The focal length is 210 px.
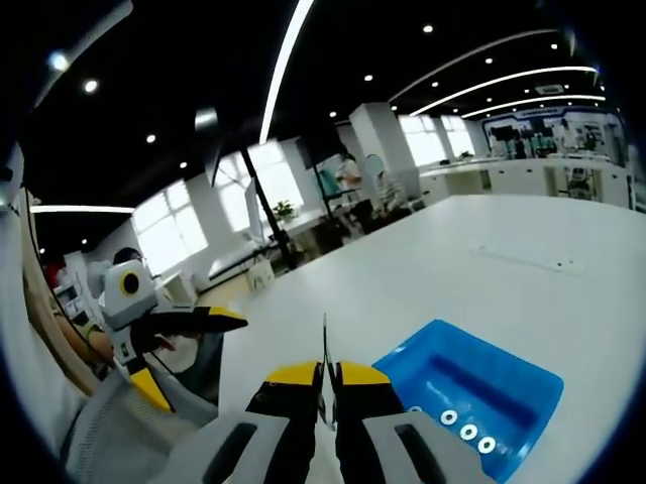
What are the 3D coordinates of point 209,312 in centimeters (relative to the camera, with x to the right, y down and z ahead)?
(-13.4, 6.2, 21.5)

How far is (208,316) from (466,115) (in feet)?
24.89

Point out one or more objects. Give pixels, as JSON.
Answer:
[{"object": "container", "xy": [510, 387]}, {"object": "tweezers", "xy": [326, 358]}]

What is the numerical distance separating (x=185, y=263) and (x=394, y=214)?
3991mm

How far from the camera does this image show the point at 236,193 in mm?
3858

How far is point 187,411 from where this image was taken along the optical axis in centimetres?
19.2

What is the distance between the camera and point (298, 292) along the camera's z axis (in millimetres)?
542

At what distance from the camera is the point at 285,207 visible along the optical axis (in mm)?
3002

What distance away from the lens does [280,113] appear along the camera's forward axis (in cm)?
306.3

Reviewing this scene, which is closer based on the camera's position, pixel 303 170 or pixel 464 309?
pixel 464 309

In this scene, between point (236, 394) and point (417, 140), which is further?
point (417, 140)

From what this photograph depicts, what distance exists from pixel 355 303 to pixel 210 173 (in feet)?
2.96

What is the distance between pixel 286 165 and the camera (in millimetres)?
4070

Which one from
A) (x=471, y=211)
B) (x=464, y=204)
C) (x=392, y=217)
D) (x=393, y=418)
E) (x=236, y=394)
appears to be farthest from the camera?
(x=392, y=217)

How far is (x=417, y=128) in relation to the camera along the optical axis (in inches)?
173.39

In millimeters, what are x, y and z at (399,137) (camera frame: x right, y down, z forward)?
(1409, -2321, 3423)

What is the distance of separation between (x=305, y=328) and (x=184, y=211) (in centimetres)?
437.7

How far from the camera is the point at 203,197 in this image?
365.1cm
